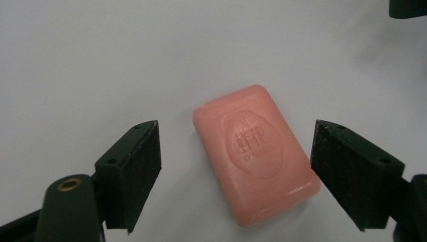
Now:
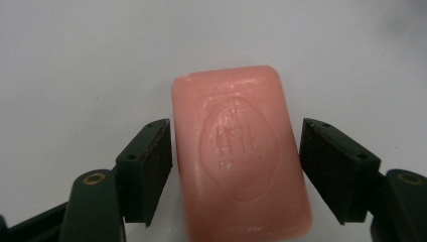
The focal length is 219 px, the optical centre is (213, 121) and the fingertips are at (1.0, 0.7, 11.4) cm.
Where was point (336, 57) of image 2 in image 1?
[321, 80]
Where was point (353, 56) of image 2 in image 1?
[335, 79]
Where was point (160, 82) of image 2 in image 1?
[182, 113]
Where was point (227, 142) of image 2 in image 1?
[246, 142]
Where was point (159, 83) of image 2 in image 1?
[181, 114]
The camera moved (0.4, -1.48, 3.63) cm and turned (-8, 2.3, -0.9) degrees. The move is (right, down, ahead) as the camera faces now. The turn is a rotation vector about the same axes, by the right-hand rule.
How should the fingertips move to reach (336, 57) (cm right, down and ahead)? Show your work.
Match in image 1: (321, 80)
Lens distortion: small
Without the rotation = (321, 80) rotated by (8, -2.3, 0.9) degrees = (315, 50)
Shift in x = 315 - 336 = -21 px
Pixels from centre = 315 - 213 = 102 px
Depth = (focal length * move right - pixels from centre * move ahead) / shift = (219 * 0.4 - 102 * 3.63) / (-21) = (87.6 - 370.26) / (-21) = -282.66 / (-21) = 13.5 cm
Right of the camera = (x - centre x) * depth / focal length = (336 - 213) * 13.5 / 219 = 7.6 cm
Down from the camera = (y - centre y) * depth / focal length = (57 - 121) * 13.5 / 219 = -3.9 cm
Offset = (right, down, depth) - fingertips = (7.6, -3.9, 13.5) - (1.0, 0.7, 11.4) = (6.6, -4.6, 2.1) cm
Between the fingers? no
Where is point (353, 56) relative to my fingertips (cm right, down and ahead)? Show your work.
Match in image 1: (335, 79)
Lens distortion: small
Without the rotation = (335, 79) rotated by (8, -2.3, 0.9) degrees = (329, 49)
Shift in x = 329 - 353 = -24 px
Pixels from centre = 329 - 213 = 116 px
Depth = (focal length * move right - pixels from centre * move ahead) / shift = (219 * 0.4 - 116 * 3.63) / (-24) = (87.6 - 421.08) / (-24) = -333.48 / (-24) = 13.9 cm
Right of the camera = (x - centre x) * depth / focal length = (353 - 213) * 13.9 / 219 = 8.9 cm
Down from the camera = (y - centre y) * depth / focal length = (56 - 121) * 13.9 / 219 = -4.1 cm
Offset = (right, down, depth) - fingertips = (8.9, -4.1, 13.9) - (1.0, 0.7, 11.4) = (7.9, -4.8, 2.5) cm
Between the fingers? no
